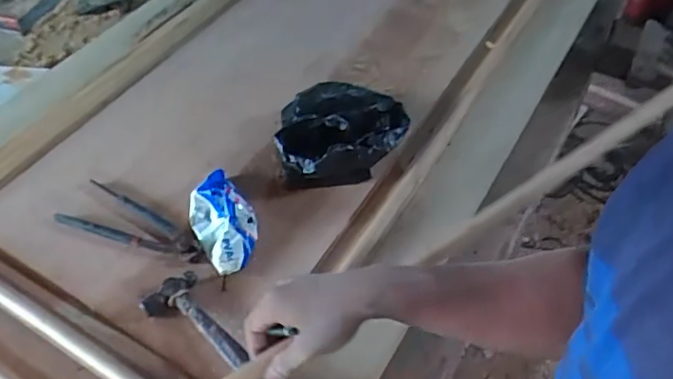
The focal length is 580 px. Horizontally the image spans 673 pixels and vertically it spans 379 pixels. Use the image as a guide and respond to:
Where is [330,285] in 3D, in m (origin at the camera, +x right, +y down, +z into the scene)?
(-0.006, 0.094, 0.569)

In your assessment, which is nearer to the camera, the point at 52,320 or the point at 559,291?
the point at 559,291

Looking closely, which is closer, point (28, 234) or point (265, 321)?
point (265, 321)

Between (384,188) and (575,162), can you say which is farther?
(384,188)

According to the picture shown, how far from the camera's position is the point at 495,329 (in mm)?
532

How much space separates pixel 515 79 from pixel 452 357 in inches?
21.93

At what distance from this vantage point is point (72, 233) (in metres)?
0.809

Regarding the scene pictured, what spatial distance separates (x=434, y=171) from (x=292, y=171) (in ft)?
0.747

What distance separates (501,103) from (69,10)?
0.991 m

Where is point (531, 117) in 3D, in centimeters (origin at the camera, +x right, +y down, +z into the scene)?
(35.1, -12.8, 106.6)

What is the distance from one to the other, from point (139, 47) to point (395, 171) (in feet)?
1.830

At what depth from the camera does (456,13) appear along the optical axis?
1214 millimetres

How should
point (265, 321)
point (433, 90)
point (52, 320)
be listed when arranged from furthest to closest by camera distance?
point (433, 90) → point (52, 320) → point (265, 321)

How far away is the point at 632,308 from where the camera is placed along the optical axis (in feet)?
1.035

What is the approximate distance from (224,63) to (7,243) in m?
0.632

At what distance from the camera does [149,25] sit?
111.7cm

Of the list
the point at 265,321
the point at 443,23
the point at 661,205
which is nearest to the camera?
the point at 661,205

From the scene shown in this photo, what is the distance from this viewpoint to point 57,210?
826 millimetres

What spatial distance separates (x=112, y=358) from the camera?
2.276ft

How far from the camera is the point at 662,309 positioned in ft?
0.973

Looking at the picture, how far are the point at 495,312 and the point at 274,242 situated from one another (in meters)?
0.370

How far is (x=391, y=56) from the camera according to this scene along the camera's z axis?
1.109 meters

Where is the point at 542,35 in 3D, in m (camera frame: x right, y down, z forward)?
(0.411, -0.306, 1.188)
